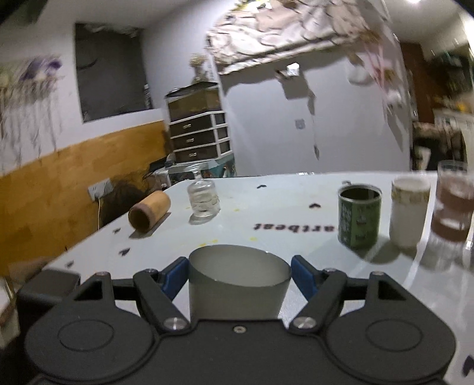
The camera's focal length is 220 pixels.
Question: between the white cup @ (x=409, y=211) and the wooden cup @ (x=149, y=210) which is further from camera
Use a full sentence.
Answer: For the white cup @ (x=409, y=211) versus the wooden cup @ (x=149, y=210), the deeper object is the wooden cup.

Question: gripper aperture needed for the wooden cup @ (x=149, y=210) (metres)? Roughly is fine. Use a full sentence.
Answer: For the wooden cup @ (x=149, y=210), the width is 0.07 m.

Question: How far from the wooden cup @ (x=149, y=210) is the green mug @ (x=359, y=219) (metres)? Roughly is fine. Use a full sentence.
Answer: The distance separating the green mug and the wooden cup @ (x=149, y=210) is roughly 0.44 m.

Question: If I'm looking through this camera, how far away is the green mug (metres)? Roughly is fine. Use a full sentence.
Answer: The z-distance from the camera to the green mug is 0.29 m.

